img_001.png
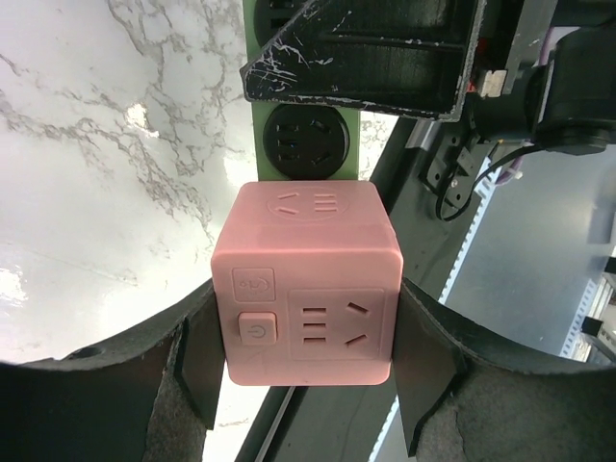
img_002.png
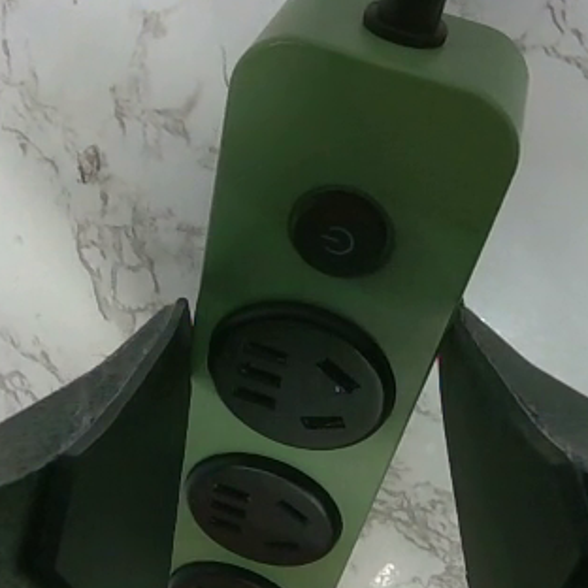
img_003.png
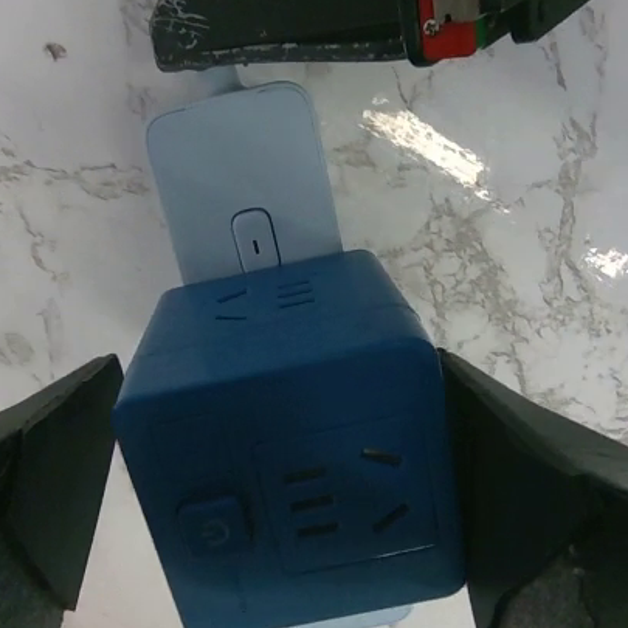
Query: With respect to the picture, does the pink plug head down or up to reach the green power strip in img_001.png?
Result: up
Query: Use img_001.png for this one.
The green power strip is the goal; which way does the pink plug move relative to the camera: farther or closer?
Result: farther
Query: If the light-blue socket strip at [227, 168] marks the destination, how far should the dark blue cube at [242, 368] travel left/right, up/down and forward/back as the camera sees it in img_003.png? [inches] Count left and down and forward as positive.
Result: 0.2, -1.7, 1.6
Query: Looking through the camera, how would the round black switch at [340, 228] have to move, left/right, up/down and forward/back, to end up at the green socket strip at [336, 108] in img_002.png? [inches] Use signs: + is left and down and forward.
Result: 0.0, -0.7, -0.4
